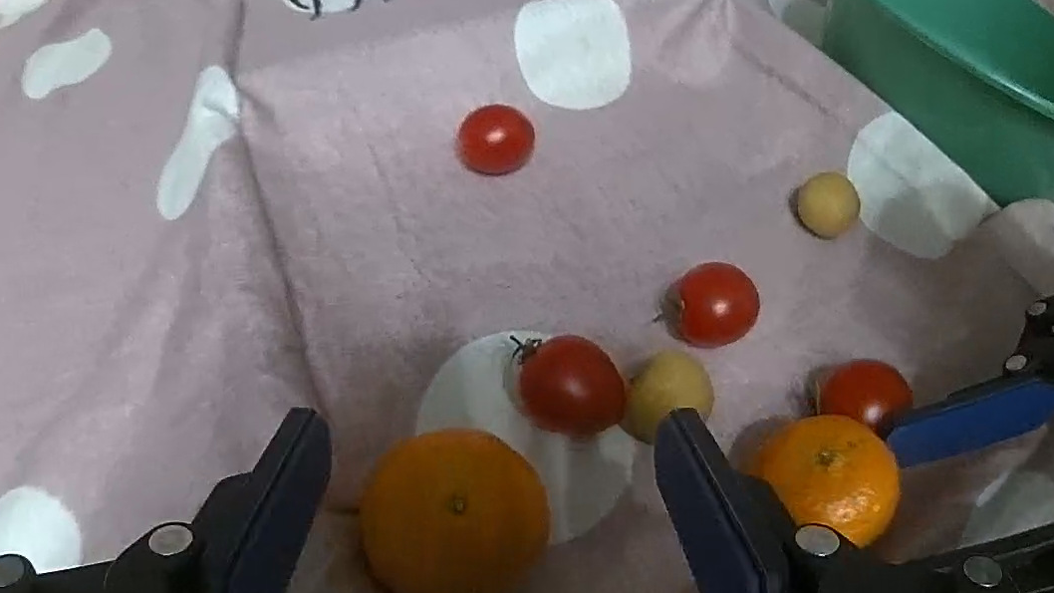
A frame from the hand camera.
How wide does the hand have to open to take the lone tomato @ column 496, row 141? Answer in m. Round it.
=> About 0.03 meters
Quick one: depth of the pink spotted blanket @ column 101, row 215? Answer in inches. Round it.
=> About 9 inches
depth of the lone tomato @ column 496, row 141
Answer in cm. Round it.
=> About 24 centimeters
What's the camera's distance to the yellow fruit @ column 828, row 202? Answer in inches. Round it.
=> About 9 inches
